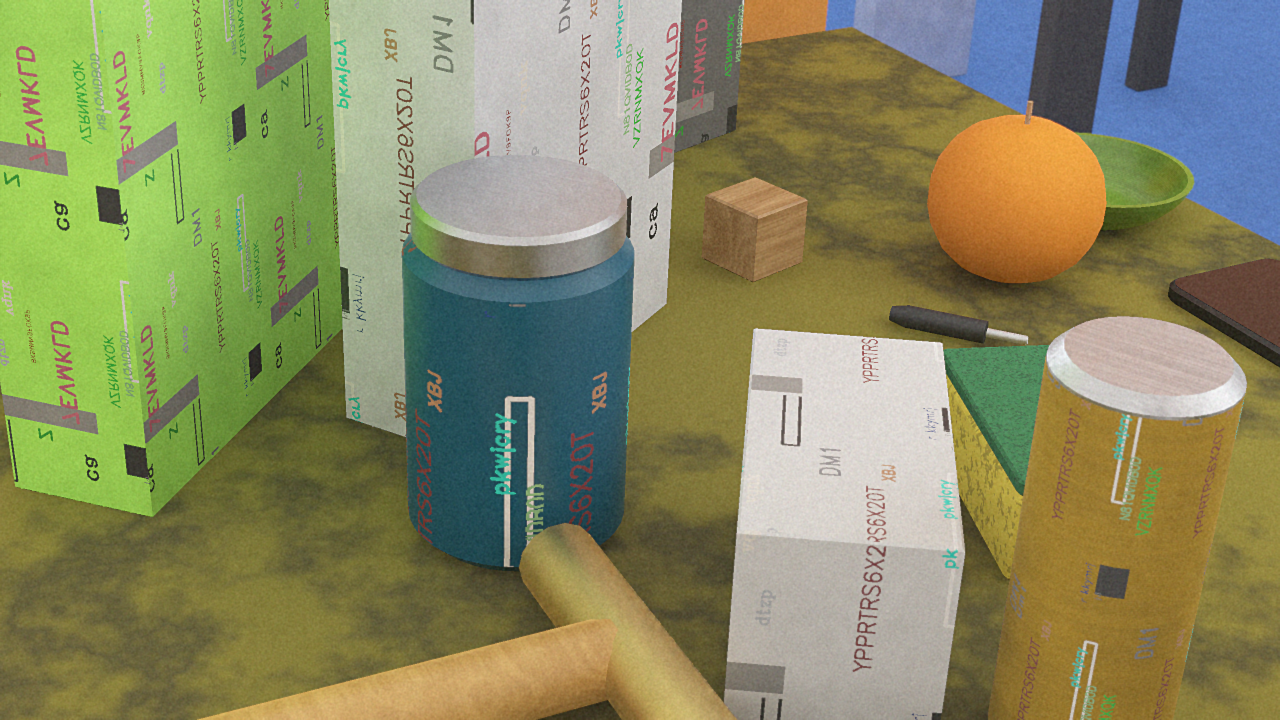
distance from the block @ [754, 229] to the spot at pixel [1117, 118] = 3030 millimetres
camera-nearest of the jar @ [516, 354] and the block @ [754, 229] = the jar
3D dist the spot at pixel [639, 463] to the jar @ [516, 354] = 125 millimetres
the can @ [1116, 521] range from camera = 499 millimetres
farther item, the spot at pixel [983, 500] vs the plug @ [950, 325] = the plug @ [950, 325]
